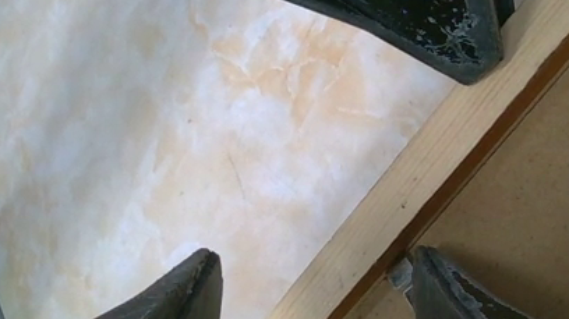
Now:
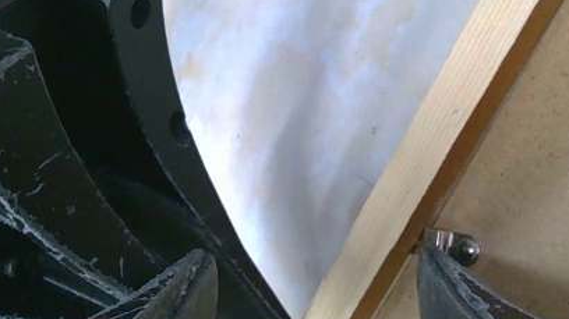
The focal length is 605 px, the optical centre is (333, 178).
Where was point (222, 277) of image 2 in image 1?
moved
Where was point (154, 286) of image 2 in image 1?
on the gripper
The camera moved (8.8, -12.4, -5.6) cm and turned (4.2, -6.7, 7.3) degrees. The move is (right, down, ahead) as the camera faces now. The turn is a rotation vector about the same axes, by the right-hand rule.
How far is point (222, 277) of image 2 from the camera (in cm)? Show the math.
Match in image 1: it moved, so can't triangulate
Depth ≈ 16.6 cm
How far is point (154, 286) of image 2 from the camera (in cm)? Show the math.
Match in image 1: it moves with the camera, so can't triangulate
Depth ≈ 11.5 cm
